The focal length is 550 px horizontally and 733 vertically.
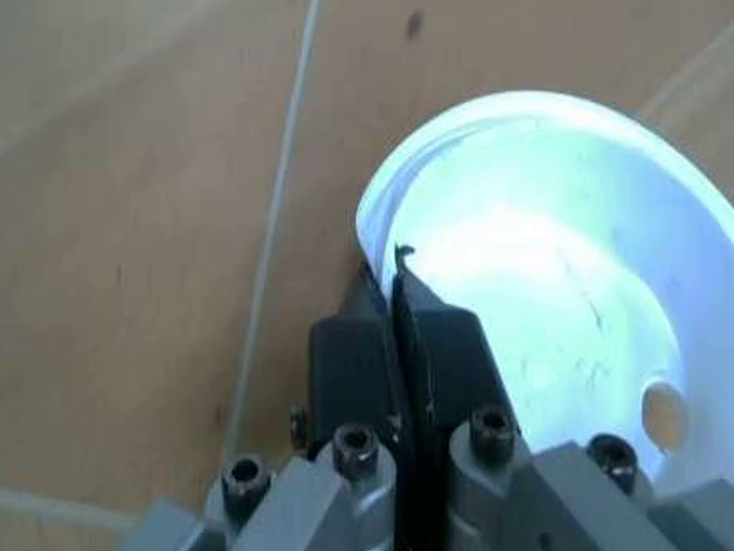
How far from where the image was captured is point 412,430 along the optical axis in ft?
0.33

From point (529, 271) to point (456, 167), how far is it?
0.03 metres

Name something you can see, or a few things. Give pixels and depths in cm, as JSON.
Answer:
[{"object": "disc", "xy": [583, 293], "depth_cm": 16.3}]

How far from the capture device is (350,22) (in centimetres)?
23.5

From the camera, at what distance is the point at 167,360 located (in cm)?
17.4

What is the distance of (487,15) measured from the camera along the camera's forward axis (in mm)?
233

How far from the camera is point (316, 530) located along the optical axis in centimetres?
7.1

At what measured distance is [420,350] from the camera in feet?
0.36

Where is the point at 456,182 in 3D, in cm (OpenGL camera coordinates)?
(2.6, 2.1, -16.5)

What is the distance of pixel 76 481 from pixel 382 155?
0.13m

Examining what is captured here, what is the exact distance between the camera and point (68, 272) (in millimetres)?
189

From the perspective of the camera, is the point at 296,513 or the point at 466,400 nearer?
the point at 296,513

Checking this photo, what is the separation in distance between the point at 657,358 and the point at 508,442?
8.8 cm

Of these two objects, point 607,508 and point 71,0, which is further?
point 71,0

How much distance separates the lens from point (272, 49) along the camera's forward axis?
23.0 cm

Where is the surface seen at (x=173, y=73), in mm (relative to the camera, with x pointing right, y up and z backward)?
(-82, 64, -227)

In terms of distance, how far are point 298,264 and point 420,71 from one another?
0.266 feet

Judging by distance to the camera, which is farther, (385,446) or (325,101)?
(325,101)
